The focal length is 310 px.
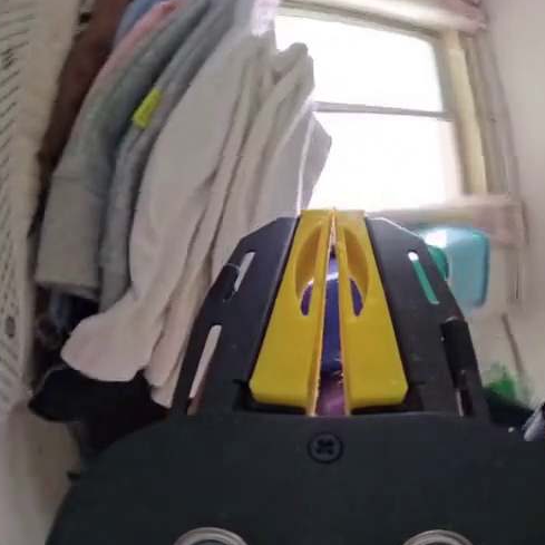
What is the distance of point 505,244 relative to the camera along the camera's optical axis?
77.24 inches

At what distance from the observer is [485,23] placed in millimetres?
1669

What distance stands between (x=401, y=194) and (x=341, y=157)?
542 mm

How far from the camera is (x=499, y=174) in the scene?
2019 mm

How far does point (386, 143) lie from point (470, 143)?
0.841 metres

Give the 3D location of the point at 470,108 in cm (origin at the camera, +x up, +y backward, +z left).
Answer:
(129.9, -195.7, -160.9)

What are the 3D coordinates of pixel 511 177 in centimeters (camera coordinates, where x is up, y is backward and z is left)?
(71.0, -199.8, -196.4)

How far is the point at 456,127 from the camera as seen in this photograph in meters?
2.104

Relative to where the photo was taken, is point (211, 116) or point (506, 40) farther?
point (506, 40)

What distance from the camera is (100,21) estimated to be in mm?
219

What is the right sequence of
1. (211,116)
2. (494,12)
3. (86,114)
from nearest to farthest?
(86,114) < (211,116) < (494,12)

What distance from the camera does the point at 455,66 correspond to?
6.395 ft

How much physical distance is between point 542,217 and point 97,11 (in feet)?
9.277

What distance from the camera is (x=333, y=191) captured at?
1.939 m

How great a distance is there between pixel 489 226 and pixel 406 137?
3.005 ft

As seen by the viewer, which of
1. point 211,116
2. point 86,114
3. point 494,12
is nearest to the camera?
point 86,114

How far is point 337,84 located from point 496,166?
4.923 ft

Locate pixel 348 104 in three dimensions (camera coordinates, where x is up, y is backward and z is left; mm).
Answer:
(1133, -1864, -492)

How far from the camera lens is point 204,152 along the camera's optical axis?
0.862 feet

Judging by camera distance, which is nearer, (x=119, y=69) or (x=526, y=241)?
(x=119, y=69)

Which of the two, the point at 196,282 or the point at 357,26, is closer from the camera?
the point at 196,282

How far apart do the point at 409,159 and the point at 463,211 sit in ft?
1.919

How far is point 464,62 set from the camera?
184.9cm
